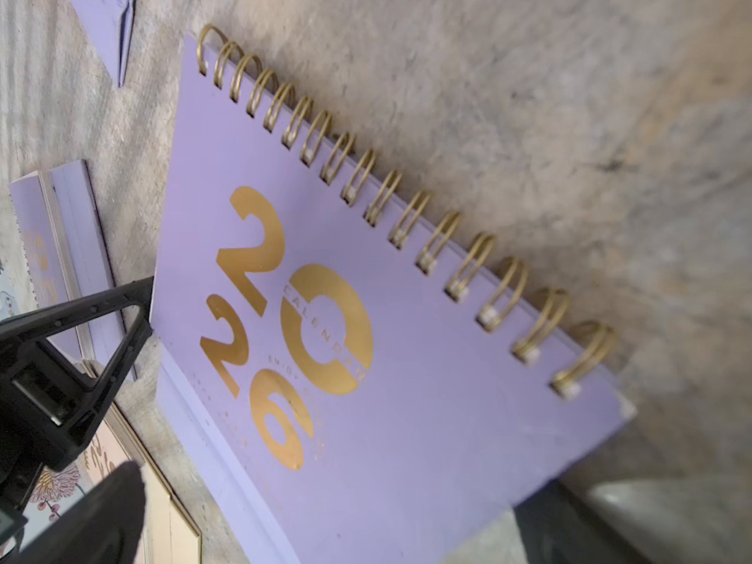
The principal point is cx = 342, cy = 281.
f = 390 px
- What move, in inches along the camera axes (x right, y down, z forward), would bring the gripper's fingertips exactly to the lilac spiral-bound calendar?
= (0.4, -0.7, 0.3)
